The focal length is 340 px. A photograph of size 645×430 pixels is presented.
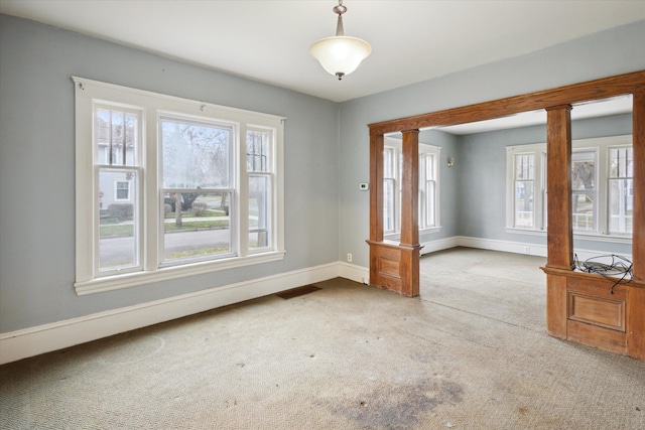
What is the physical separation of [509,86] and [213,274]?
3768mm

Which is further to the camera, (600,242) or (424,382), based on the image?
(600,242)

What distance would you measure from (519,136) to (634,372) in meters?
5.78

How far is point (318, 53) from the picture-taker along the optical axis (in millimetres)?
2238

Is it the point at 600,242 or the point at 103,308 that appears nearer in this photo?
the point at 103,308

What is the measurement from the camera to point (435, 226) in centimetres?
757

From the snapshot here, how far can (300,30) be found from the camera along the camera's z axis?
2869 mm

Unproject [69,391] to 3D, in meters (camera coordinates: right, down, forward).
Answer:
(-1.72, 1.20, 2.28)

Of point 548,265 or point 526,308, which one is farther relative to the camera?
point 526,308

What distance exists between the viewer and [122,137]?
3254mm

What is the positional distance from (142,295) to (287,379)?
6.00 feet

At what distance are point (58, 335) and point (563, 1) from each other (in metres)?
4.80

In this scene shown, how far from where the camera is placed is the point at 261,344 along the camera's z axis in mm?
2967

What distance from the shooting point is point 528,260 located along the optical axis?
21.4ft

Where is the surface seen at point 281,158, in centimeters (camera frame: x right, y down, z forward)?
(-54, -75, 446)

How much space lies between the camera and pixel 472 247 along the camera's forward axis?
7.97 meters

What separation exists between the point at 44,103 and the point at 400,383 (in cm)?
357

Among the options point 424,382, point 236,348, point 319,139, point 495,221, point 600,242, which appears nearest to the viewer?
point 424,382

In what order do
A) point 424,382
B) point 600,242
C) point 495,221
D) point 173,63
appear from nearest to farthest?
point 424,382 → point 173,63 → point 600,242 → point 495,221

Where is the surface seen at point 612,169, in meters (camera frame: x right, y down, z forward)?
(5.24, -0.82, 6.09)

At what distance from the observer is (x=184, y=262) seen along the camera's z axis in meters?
3.71

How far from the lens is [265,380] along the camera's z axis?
242 centimetres

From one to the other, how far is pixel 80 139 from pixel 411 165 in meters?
3.54
